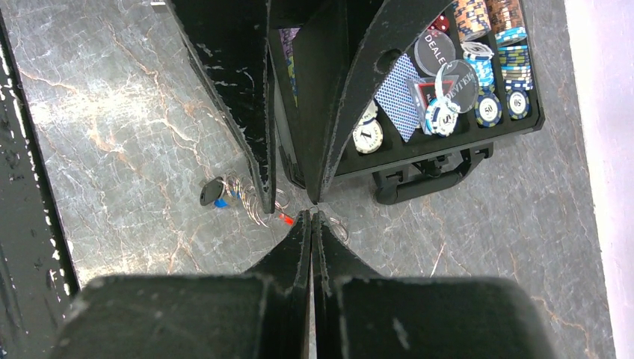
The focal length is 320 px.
From this vantage point, how far off is the spot at pixel (x=615, y=179) (centimeters)? Return JSON.
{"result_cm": 50.1}
From this vantage point, how far off is the spot at pixel (x=556, y=30) (centimeters)? Return JSON.
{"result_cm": 48.4}
From this vantage point, how far off is the spot at pixel (x=166, y=256) (centimeters)? Return JSON.
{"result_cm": 32.8}
From this vantage point, how far off is the spot at pixel (x=515, y=200) (centimeters)? Return JSON.
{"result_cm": 46.5}
From this vantage point, how far off is the spot at pixel (x=97, y=212) (centimeters)? Return JSON.
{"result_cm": 30.9}
From this vantage point, how far off is the spot at pixel (x=291, y=215) (centimeters)? Return JSON.
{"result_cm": 36.6}
Is the spot at pixel (x=199, y=167) out past 50 cm from the camera? Return JSON.
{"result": false}
Distance between the spot at pixel (x=97, y=212) and the spot at pixel (x=615, y=179) please
[centimeters] Return JSON.
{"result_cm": 70.7}
